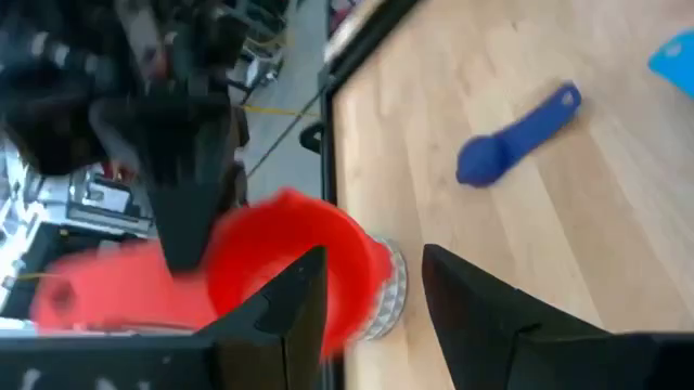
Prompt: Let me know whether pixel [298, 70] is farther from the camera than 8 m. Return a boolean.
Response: False

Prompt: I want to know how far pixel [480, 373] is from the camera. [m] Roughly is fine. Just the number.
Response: 0.07

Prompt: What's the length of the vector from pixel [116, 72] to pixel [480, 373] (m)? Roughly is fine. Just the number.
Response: 0.19

